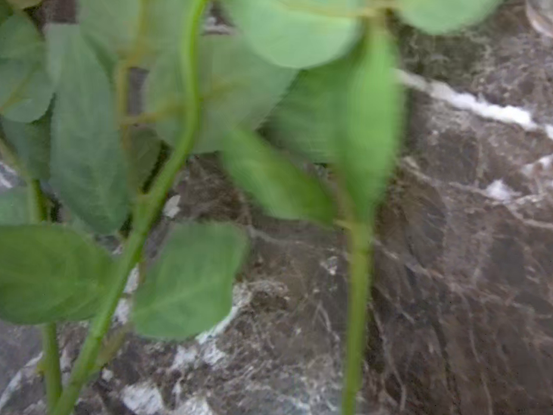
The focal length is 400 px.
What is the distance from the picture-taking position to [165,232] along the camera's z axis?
17.7cm

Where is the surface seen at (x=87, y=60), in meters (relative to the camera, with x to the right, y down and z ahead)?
(-0.060, -0.046, 0.158)

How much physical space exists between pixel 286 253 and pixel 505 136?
0.287 feet

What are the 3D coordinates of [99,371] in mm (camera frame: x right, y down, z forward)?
(-66, 60, 179)

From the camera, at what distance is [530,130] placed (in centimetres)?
11.9

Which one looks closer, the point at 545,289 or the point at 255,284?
the point at 545,289

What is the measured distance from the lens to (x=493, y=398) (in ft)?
0.36

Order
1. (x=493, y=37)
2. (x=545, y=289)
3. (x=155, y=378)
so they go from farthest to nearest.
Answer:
(x=155, y=378), (x=493, y=37), (x=545, y=289)

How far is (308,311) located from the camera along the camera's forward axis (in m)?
0.14

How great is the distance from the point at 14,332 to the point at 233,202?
111mm

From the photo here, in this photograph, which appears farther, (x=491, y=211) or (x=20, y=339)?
(x=20, y=339)

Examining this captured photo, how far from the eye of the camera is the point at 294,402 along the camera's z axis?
14.0cm

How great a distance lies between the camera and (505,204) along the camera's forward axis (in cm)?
11.9

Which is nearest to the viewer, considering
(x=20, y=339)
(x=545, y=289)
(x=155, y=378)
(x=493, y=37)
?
(x=545, y=289)

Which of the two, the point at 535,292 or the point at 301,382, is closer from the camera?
the point at 535,292

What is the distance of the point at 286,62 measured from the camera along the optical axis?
4.77 inches

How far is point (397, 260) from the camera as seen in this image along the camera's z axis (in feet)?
0.43

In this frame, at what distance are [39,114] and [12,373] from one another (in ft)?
0.33

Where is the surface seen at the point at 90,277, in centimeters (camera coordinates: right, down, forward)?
(-6.0, 2.3, 15.6)

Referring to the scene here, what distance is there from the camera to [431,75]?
13.8 cm

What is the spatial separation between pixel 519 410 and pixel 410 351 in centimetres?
3.7

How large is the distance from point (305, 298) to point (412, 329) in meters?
0.04
